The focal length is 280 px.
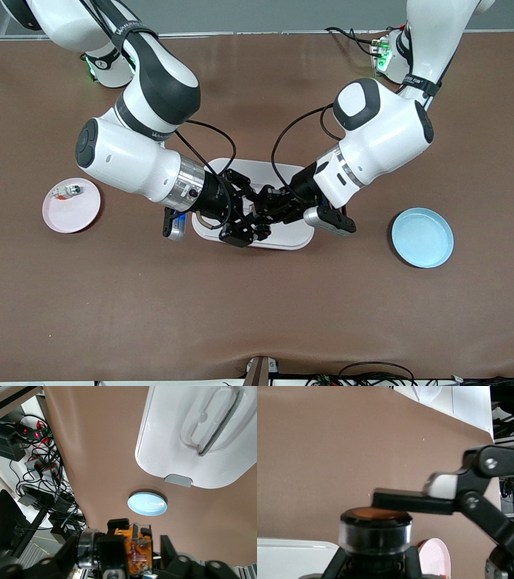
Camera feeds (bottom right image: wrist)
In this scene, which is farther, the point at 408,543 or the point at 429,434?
the point at 429,434

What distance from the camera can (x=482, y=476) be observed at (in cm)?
15.0

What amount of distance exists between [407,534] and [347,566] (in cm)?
3.3

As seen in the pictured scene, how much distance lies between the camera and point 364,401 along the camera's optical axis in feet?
2.218

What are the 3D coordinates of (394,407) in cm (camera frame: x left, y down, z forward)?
(-2.4, -20.5, 76.0)

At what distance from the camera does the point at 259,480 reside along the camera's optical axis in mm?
478

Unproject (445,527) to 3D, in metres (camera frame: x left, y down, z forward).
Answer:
(-0.192, 0.141, 0.909)

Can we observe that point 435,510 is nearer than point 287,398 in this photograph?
Yes

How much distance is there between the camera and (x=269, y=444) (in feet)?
1.621

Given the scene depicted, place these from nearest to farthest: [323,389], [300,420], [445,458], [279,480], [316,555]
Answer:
1. [316,555]
2. [279,480]
3. [300,420]
4. [323,389]
5. [445,458]

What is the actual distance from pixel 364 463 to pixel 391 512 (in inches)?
20.71

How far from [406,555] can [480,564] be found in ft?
3.378

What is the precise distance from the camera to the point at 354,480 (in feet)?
2.088

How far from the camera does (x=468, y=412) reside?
1.125m

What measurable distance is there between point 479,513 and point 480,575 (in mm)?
1028

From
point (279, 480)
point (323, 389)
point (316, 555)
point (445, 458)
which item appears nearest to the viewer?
point (316, 555)

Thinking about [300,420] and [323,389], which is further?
[323,389]

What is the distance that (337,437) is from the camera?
0.608 m

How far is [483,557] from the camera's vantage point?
1.094 m

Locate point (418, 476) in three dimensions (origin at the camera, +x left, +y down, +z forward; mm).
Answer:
(-98, -18, 823)

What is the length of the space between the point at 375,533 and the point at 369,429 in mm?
581

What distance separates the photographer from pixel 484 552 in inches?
43.69

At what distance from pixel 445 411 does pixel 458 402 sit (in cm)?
12.4
